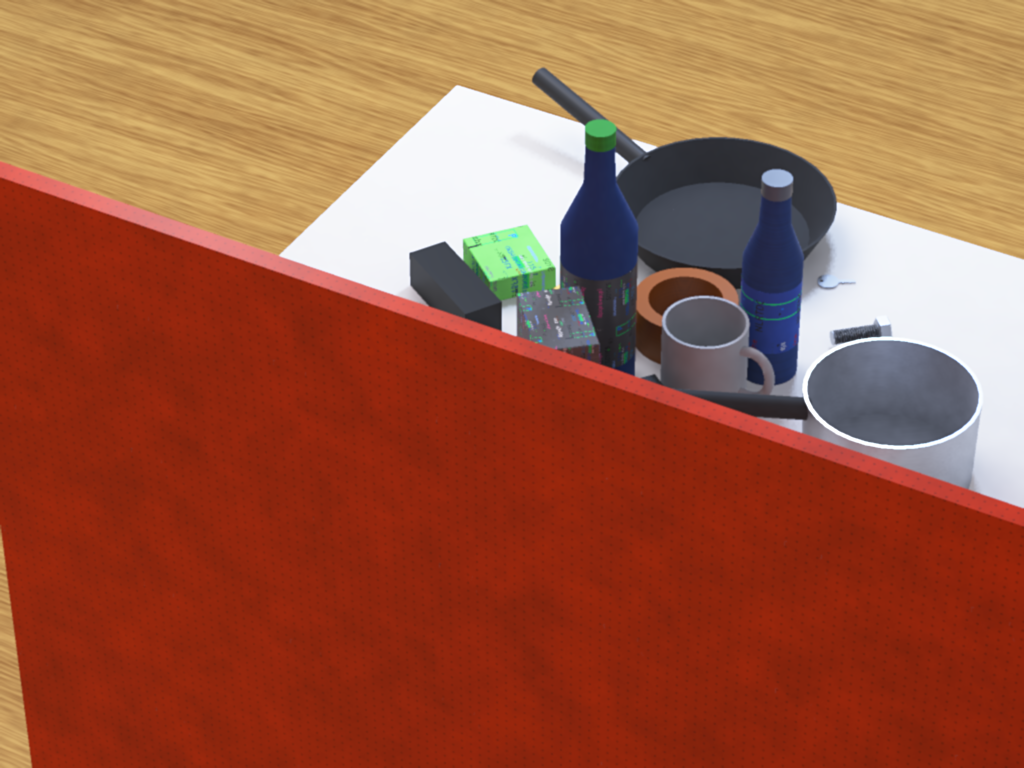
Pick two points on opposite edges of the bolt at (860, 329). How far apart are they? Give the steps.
Real span ≈ 6.4 cm
Opposite edges: (829, 334), (891, 326)
Apparent span = √((891 - 829)² + (334 - 326)²) = 63 px
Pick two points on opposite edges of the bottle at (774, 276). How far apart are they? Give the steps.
Real span ≈ 5.9 cm
Opposite edges: (742, 275), (802, 278)
Apparent span = √((802 - 742)² + (278 - 275)²) = 60 px
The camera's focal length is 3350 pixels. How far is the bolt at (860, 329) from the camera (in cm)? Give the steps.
Distance from the camera = focal length · real span / apparent span = 3350 · 6.4 / 63 = 340.3 cm
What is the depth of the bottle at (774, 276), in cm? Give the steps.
Distance from the camera = focal length · real span / apparent span = 3350 · 5.9 / 60 = 329.4 cm
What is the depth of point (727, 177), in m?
3.618
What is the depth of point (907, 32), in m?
5.263
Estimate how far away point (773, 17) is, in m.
5.300
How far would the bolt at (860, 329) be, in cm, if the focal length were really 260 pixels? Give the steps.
Distance from the camera = focal length · real span / apparent span = 260 · 6.4 / 63 = 26.4 cm
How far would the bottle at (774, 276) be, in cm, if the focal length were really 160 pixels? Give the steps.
Distance from the camera = focal length · real span / apparent span = 160 · 5.9 / 60 = 15.7 cm
